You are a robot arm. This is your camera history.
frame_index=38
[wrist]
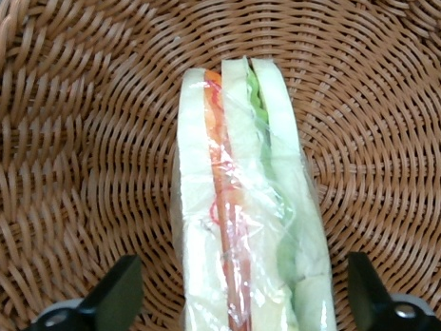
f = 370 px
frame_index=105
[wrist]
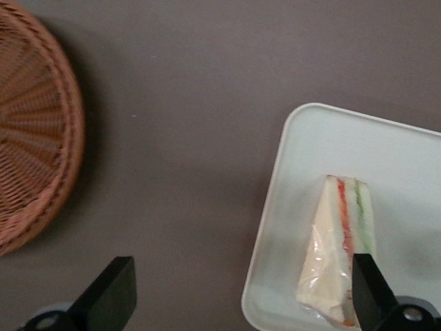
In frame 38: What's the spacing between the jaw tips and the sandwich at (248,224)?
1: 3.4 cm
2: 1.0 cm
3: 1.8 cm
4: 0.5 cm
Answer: 1
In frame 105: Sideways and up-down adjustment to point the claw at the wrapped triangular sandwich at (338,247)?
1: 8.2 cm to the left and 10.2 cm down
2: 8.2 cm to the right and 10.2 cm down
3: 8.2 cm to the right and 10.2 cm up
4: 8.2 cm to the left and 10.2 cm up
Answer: 2
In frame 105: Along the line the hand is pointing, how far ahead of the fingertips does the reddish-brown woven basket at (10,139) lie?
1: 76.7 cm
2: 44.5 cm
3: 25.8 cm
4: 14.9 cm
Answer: 3
